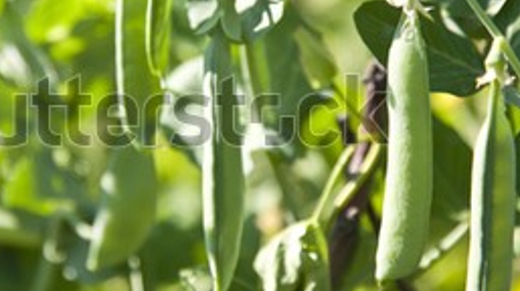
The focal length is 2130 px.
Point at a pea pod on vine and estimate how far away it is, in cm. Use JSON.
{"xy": [407, 154], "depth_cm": 56.7}
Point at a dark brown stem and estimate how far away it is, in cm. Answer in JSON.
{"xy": [336, 249], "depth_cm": 66.9}
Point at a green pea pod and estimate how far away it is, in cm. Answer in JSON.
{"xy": [490, 241], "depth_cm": 55.8}
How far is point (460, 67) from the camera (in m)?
0.611
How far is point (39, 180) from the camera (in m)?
0.765
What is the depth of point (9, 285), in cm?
80.8
